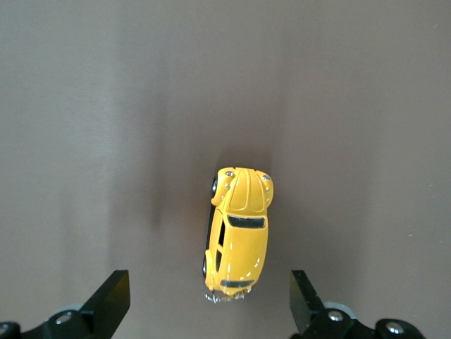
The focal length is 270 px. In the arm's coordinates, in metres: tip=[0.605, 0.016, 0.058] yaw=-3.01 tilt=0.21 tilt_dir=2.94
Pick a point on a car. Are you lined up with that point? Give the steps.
Car: pixel (237, 233)
Spot straight below the gripper: (199, 235)
Error right in the picture ≈ 0.025 m
Error up in the picture ≈ 0.012 m
Picture right, in the arm's axes = (cos(yaw), sin(yaw)) = (cos(-3.01), sin(-3.01)) = (-0.991, -0.131)
Picture up, in the arm's axes = (-sin(yaw), cos(yaw)) = (0.131, -0.991)
Move = error right × picture right + error up × picture up = 0.025 × (-0.991, -0.131) + 0.012 × (0.131, -0.991) = (-0.023, -0.015) m
Target = tip + move = (0.605, 0.016) + (-0.023, -0.015) = (0.582, 0.001) m
Distance to move = √((-0.023)² + (-0.015)²) = 0.027 m
Lined up (within 0.02 m)? 0.027 ≥ 0.02, so no
